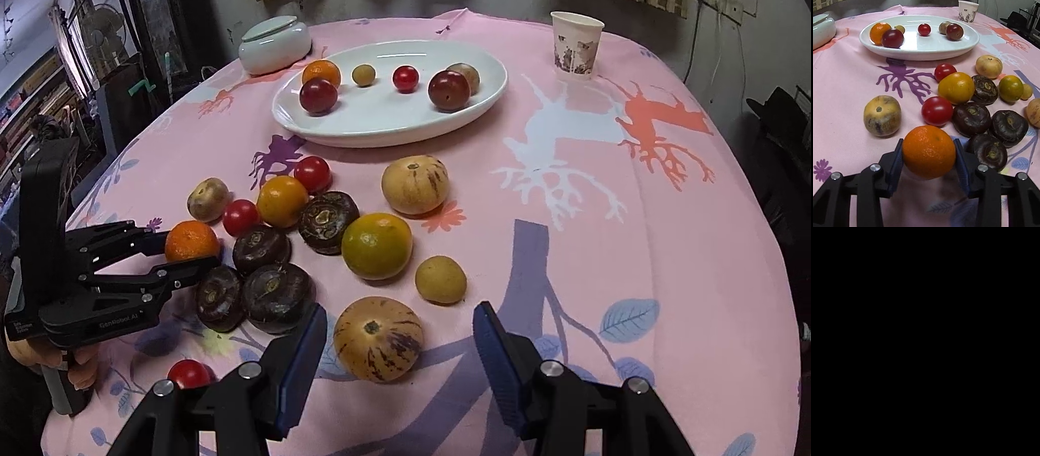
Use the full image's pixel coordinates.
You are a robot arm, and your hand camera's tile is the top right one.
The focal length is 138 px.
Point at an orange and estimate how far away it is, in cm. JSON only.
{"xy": [928, 151], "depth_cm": 9.1}
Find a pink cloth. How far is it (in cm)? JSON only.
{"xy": [824, 90], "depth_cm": 16.2}
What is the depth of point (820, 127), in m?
0.126
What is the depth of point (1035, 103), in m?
0.142
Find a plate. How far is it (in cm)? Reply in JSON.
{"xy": [920, 51], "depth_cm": 17.6}
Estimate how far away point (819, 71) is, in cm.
19.0
